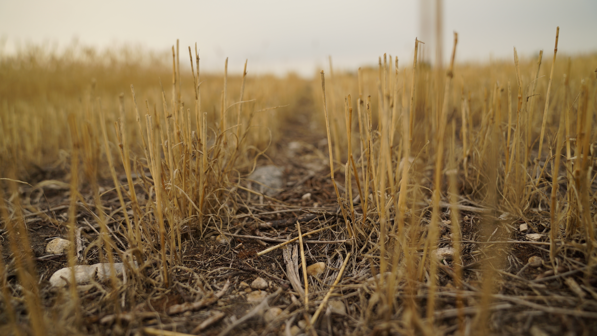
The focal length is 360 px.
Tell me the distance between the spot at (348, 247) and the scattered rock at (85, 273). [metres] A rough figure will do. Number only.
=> 0.25
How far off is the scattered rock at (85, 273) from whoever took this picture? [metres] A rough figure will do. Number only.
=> 0.32
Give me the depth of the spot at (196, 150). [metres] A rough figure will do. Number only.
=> 0.37
